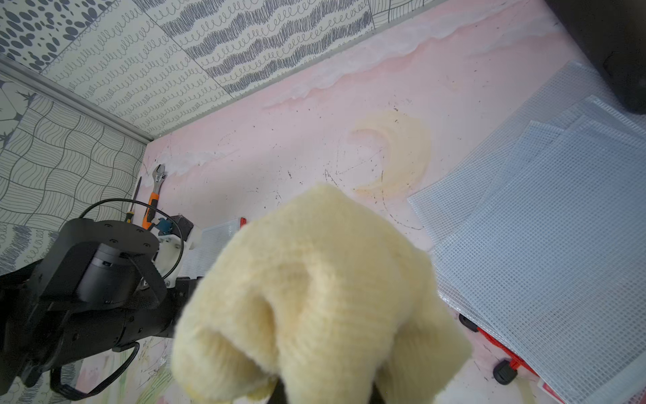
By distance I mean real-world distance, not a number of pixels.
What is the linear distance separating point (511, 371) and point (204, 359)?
1.004ft

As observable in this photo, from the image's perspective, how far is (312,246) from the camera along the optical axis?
0.061 m

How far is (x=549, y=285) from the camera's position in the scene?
0.786ft

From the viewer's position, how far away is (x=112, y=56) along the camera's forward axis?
0.523m

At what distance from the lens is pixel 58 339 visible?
18.9cm

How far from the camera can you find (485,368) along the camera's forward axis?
242 mm

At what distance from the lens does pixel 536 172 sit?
0.912ft

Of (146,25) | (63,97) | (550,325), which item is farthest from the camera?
(63,97)

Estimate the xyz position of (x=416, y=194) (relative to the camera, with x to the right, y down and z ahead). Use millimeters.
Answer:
(142, -7, 332)

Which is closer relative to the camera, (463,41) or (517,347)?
(517,347)

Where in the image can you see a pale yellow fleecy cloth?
(315, 297)

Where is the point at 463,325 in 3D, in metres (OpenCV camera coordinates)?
(0.164, 0.134, 0.259)

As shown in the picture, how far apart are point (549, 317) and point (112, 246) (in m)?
0.429

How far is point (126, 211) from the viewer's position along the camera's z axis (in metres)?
0.718

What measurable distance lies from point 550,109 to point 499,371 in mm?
305

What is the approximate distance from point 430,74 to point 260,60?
0.379 meters

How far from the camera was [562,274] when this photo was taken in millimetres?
238

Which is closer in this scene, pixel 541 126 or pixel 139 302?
pixel 139 302
